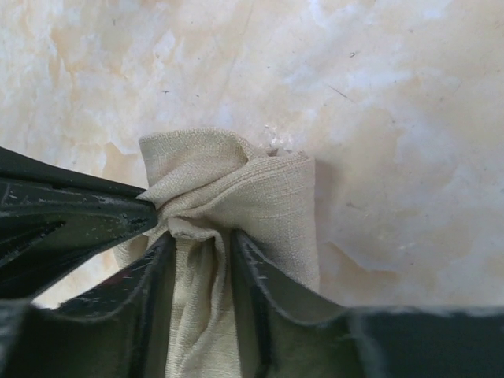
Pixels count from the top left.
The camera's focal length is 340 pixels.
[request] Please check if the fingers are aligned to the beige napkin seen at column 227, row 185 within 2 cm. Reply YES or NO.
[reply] NO
